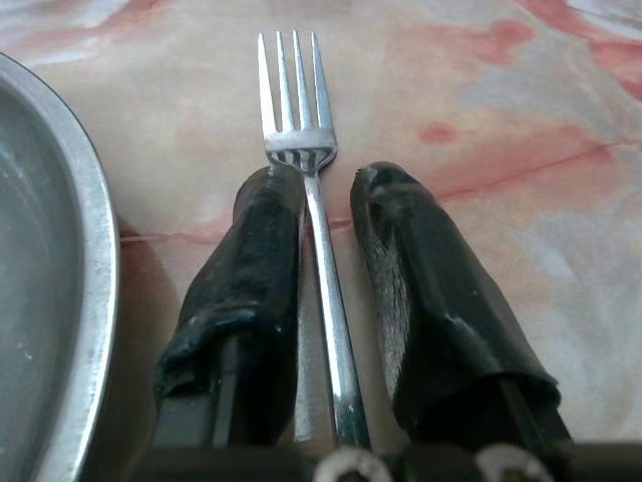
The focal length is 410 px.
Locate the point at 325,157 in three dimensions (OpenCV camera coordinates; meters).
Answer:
(0.002, -0.026, 0.132)

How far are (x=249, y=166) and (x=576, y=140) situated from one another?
0.12 meters

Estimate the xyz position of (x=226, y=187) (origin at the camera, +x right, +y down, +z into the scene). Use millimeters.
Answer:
(-28, -15, 121)

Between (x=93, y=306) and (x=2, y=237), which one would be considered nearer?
(x=93, y=306)

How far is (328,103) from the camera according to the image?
141 millimetres

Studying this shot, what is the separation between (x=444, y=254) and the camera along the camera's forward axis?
6.6 centimetres

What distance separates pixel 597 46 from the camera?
19.0 cm

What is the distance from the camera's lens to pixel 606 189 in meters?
0.13

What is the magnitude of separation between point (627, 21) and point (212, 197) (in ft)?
0.76

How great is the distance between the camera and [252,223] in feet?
0.24

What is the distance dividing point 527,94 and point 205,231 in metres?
0.14

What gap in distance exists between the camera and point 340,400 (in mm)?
82

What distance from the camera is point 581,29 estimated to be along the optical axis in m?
0.20

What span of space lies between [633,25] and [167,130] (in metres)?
0.23

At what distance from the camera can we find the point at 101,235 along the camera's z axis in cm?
7.4

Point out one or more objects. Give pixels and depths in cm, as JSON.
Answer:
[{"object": "fork", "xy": [306, 150], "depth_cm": 13.2}]

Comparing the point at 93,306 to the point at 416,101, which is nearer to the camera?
the point at 93,306

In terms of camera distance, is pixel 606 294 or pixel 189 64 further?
pixel 189 64
